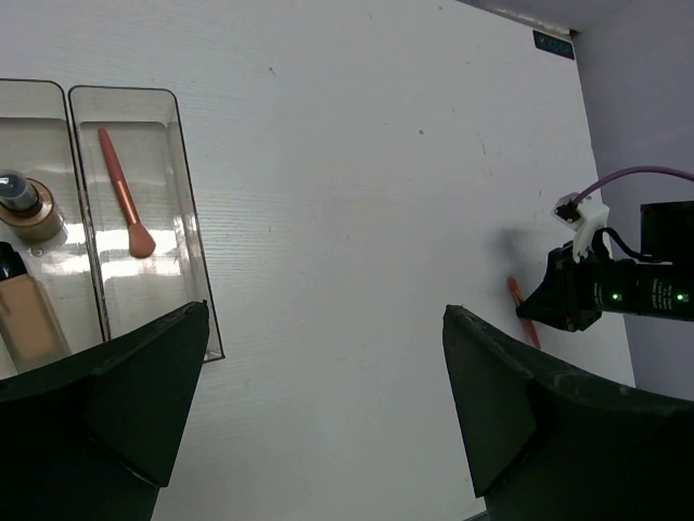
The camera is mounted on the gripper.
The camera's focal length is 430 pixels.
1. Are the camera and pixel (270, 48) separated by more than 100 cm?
No.
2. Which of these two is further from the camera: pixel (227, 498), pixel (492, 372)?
pixel (227, 498)
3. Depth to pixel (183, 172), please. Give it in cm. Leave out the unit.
37.4
